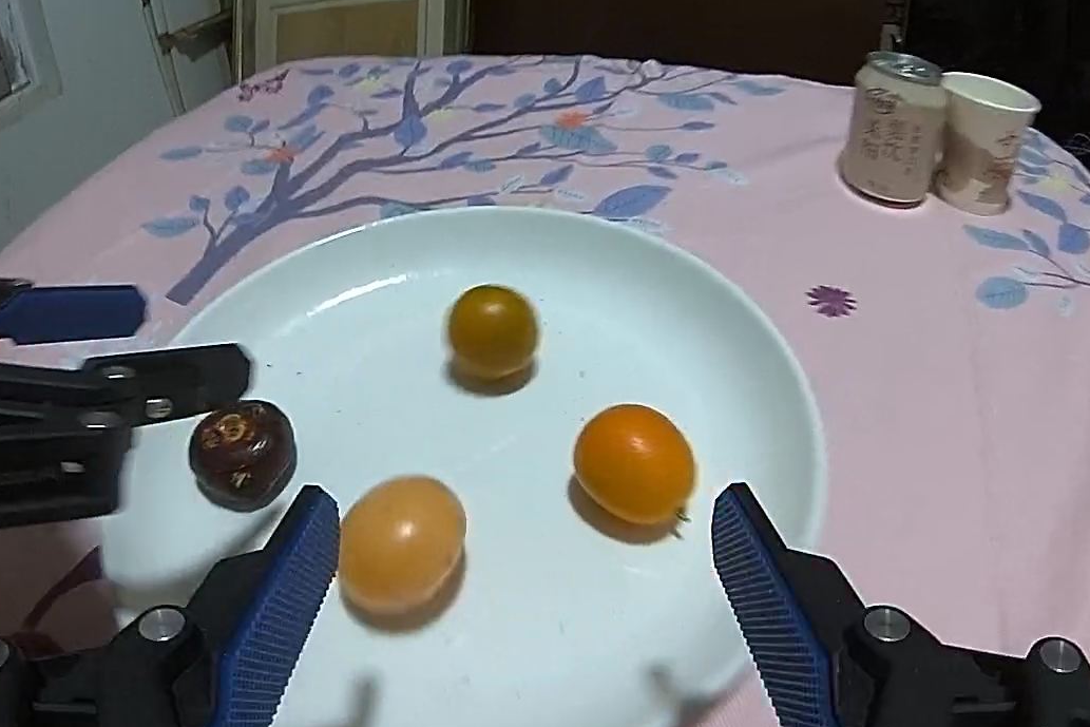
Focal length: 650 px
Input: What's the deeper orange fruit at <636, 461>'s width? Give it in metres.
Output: Something like 0.04 metres.
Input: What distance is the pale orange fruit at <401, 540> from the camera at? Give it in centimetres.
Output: That's 18 centimetres.
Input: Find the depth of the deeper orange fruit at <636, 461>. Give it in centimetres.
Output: I'd say 19 centimetres.
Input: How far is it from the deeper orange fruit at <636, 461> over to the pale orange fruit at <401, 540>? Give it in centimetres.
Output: Somewhere around 7 centimetres.
